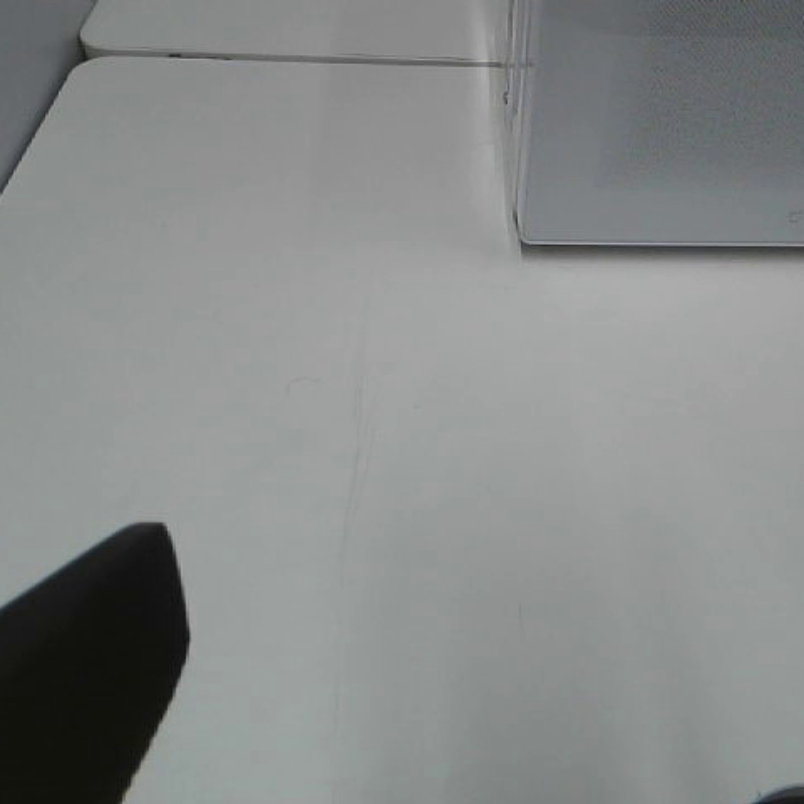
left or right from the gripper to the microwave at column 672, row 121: Right.
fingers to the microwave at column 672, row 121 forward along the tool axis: 0.38 m.
